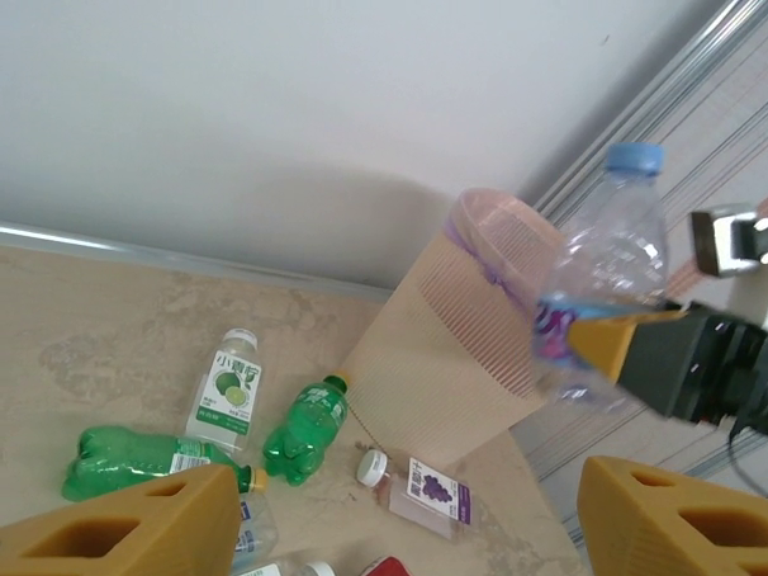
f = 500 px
1. Tapping the blue cap seen at column 640, row 157 on its left edge sends it which way, toward the centre or away from the centre of the image?
away from the centre
2. From the camera's view, which side of the blue cap seen at column 640, row 157 should I push, left or right, to slide it away from the green bottle seen at column 299, row 440?
left
